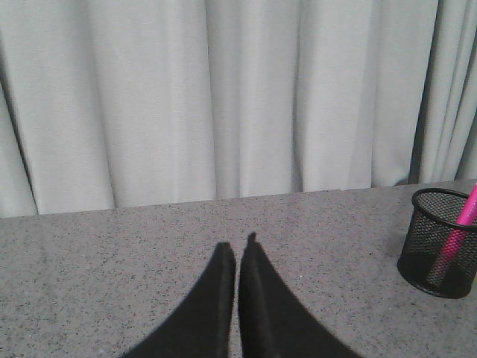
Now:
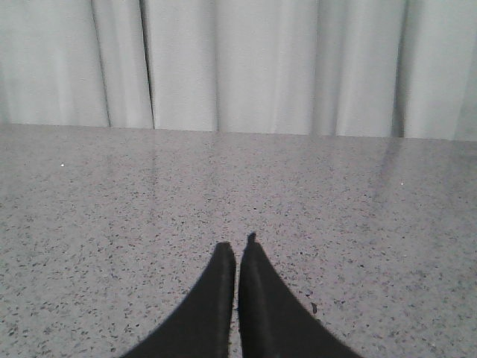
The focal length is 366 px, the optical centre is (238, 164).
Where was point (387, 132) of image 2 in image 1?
[287, 189]
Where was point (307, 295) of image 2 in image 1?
out of view
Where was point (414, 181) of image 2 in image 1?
[313, 269]
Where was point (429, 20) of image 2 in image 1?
[318, 87]
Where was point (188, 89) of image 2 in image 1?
[74, 171]
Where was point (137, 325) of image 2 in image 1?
out of view
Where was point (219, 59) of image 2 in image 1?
[108, 132]
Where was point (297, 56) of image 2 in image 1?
[193, 131]
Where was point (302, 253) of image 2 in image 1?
out of view
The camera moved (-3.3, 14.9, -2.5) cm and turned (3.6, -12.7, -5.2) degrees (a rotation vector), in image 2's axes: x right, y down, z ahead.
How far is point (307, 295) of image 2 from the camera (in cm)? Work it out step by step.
Match in image 1: out of view, so can't triangulate
Depth by eye ≈ 24.8 cm
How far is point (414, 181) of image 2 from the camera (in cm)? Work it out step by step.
Match in image 1: (313, 269)
Lens distortion: small
With the camera's turn undone = (313, 269) rotated by (-3.6, 12.7, 5.2) degrees = (393, 314)
Disparity in y = 314 - 181 = 133 px
Pixels from centre = 314 - 164 = 150 px
Depth = (focal length × move down - pixels from centre × move ahead) / disparity = (366 × 14.9 - 150 × (-2.5)) / 133 = (5453.4 - (-375)) / 133 = 5828.4 / 133 = 43.8 cm
